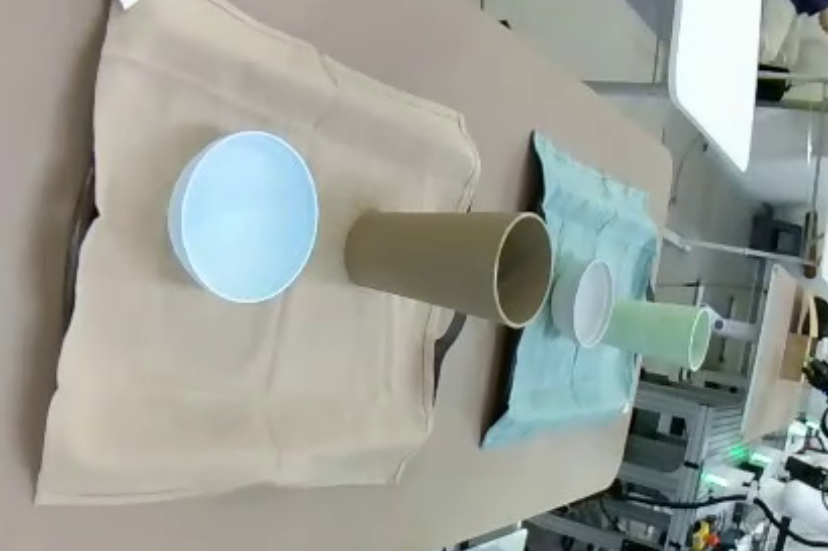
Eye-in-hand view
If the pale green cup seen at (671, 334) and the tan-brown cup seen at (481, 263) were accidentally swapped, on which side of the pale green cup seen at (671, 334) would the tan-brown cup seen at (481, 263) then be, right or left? Right.
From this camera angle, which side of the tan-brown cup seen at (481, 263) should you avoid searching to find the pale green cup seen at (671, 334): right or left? Left.
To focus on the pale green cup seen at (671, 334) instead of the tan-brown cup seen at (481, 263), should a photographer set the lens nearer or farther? Farther.
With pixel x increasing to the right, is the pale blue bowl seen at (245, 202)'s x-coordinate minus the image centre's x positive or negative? Negative.
